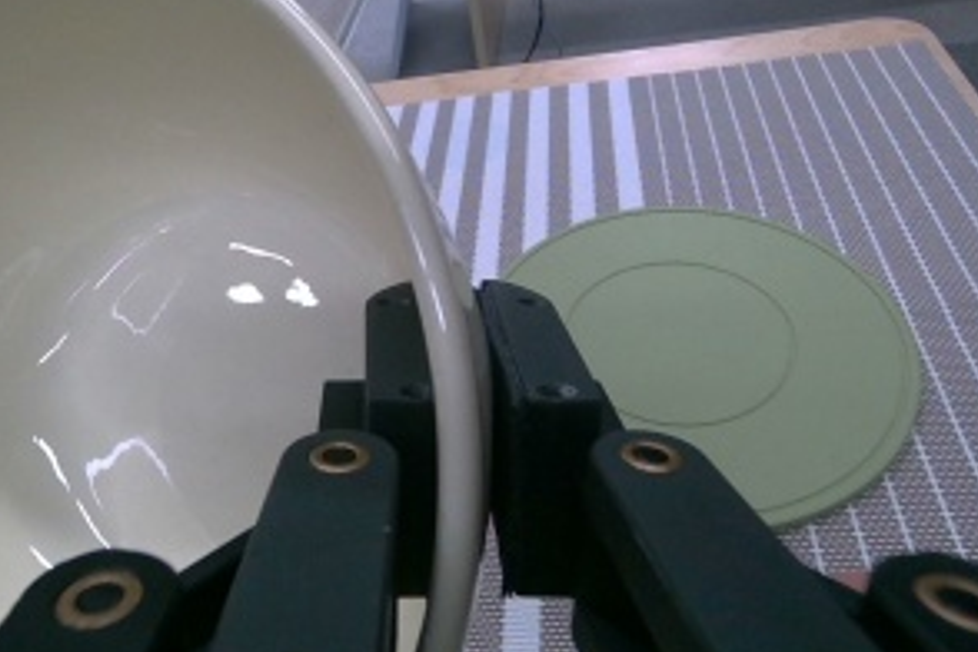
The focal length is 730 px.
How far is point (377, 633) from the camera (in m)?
0.05
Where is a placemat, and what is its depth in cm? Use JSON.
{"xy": [833, 141], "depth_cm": 34.4}
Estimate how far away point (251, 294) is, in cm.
16.8
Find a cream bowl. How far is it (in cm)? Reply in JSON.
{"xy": [61, 201], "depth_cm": 17.3}
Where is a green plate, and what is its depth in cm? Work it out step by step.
Position in the image: (746, 340)
Edge pixels: (574, 230), (897, 453)
Apparent size = √((897 - 574)² + (453 - 230)²) = 393 px
Real size ≈ 15.2 cm
Depth = focal length · real size / apparent size = 730 · 15.2 / 393 = 28.2 cm
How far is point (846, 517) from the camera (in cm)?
22.4
